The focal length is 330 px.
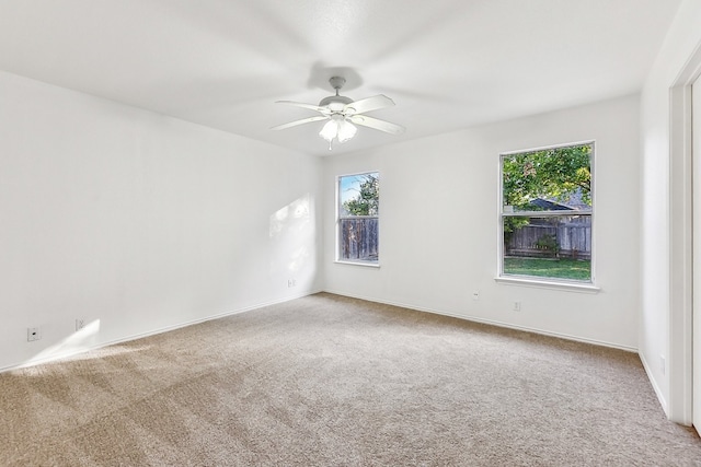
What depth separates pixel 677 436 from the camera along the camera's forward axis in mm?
1901

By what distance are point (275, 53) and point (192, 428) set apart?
253cm

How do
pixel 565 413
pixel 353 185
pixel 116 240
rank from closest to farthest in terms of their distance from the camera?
pixel 565 413 → pixel 116 240 → pixel 353 185

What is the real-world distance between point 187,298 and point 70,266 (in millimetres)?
1226

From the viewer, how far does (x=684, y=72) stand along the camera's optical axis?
1.89 metres

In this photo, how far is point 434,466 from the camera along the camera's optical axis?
5.49ft

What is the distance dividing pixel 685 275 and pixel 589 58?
5.43 feet

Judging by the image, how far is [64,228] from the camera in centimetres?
305

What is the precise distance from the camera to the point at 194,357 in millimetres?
3053

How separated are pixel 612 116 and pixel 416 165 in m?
2.21

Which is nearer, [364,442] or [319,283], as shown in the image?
[364,442]

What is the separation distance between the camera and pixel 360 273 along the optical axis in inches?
214

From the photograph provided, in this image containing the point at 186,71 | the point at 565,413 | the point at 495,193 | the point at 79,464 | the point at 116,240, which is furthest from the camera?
the point at 495,193

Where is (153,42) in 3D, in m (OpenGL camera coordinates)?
(-1.35, 1.31, -2.27)

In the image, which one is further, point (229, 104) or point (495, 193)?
point (495, 193)

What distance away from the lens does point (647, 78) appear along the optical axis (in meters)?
2.75

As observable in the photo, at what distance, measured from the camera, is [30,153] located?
285cm

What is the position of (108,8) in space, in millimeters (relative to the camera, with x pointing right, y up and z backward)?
(-1400, 1308, -1915)

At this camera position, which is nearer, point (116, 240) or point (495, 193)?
point (116, 240)

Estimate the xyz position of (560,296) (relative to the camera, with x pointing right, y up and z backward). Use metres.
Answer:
(2.27, -0.69, -3.58)

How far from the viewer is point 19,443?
1825mm

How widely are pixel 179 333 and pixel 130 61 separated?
273cm

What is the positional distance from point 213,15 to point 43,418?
2.70 m
